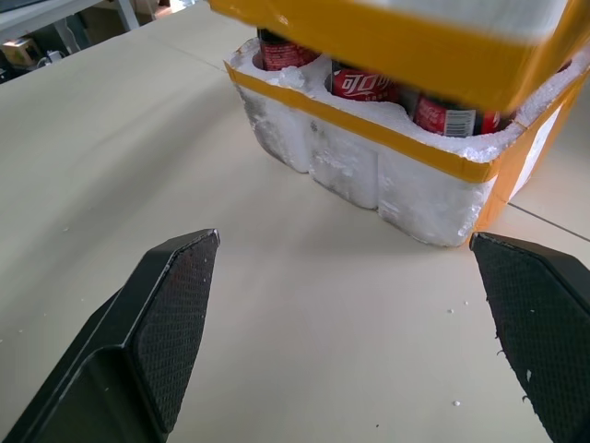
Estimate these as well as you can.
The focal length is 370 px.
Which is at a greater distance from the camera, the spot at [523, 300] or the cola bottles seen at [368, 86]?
It's the cola bottles seen at [368, 86].

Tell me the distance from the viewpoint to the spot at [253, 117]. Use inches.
Close to 13.7 inches.

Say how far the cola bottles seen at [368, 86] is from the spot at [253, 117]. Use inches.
5.2 inches or so.

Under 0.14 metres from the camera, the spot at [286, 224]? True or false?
false

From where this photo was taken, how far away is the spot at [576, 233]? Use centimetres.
Somewhere near 27.2 centimetres.

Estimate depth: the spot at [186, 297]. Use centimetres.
Depth: 7.9 centimetres.

